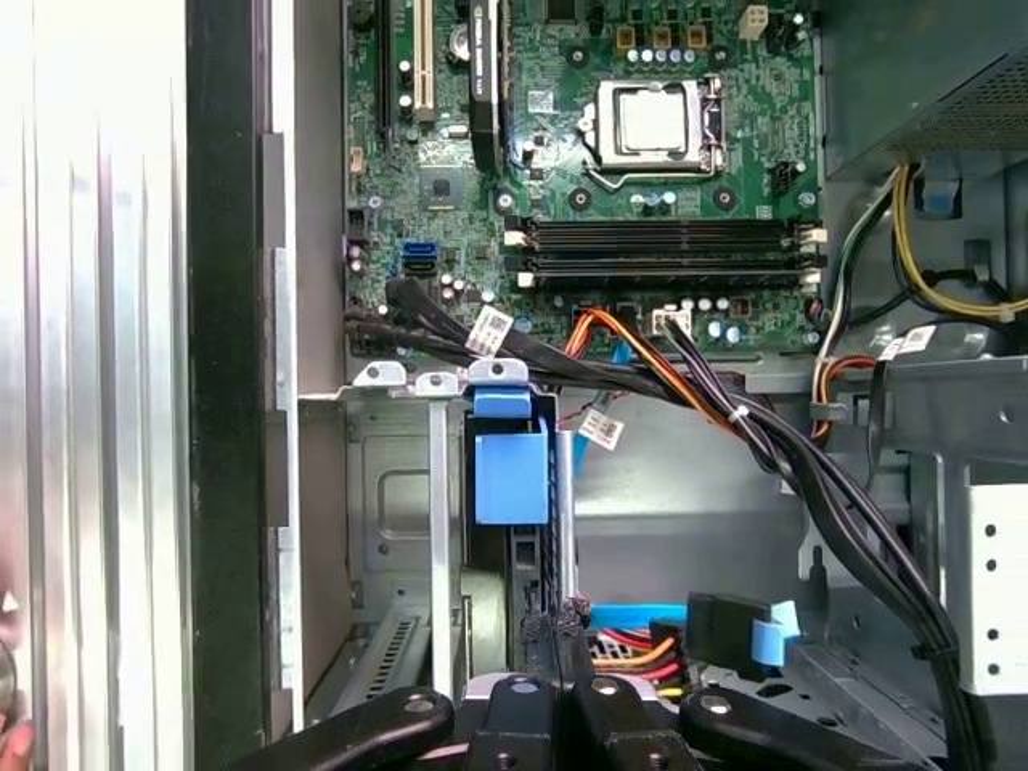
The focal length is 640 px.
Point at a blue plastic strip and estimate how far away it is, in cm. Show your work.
Location: (490, 402)
Edge pixels: (473, 403), (530, 403)
Size in the image = 530 − 473 = 57 px
True size ≈ 1.6 cm
Depth = focal length × true size ÷ size in the image = 640 × 1.6 ÷ 57 = 18.0 cm
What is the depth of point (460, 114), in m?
0.326
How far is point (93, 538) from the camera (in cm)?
33.6
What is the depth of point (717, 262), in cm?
32.0
